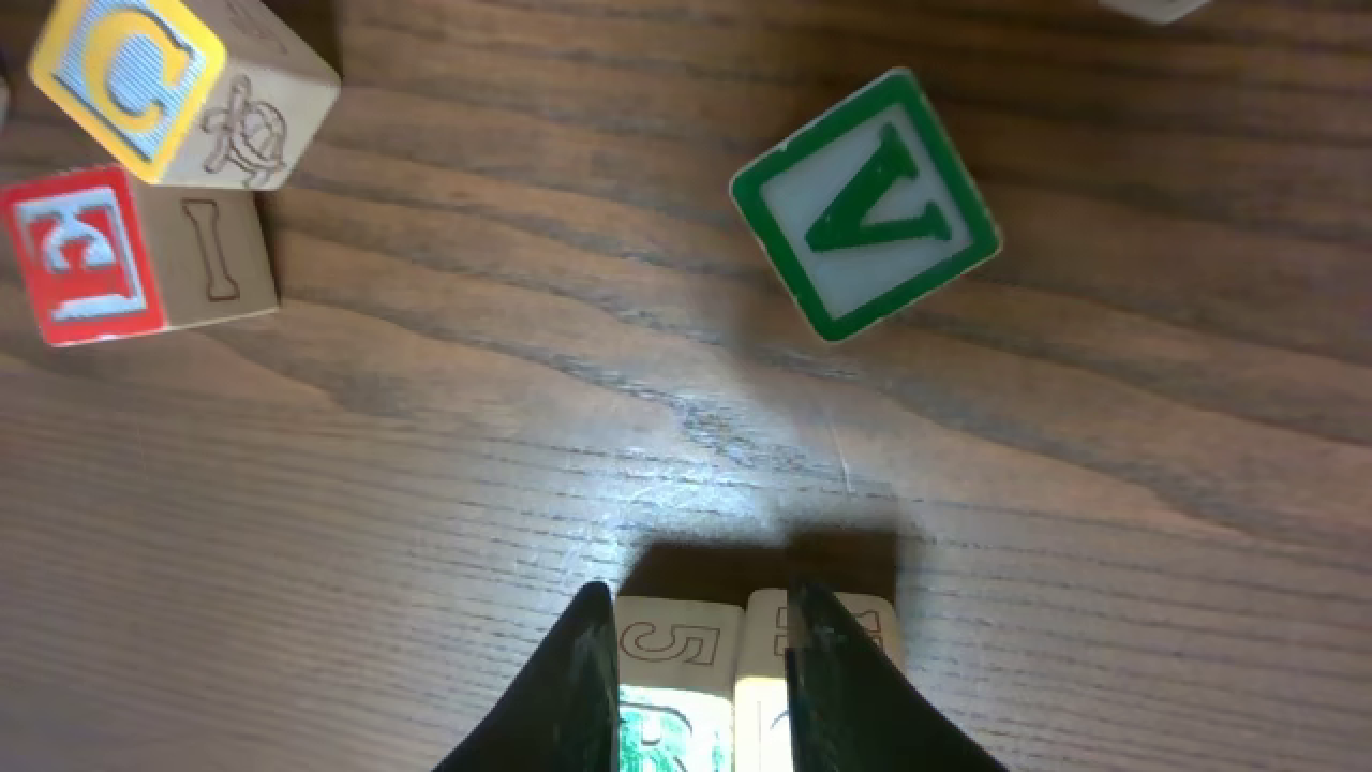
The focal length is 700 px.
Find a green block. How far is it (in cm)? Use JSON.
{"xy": [860, 200], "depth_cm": 10.0}
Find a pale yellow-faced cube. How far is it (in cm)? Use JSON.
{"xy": [759, 687], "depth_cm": 12.0}
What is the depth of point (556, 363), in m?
0.146
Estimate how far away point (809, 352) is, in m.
0.136
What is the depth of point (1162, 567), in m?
0.133
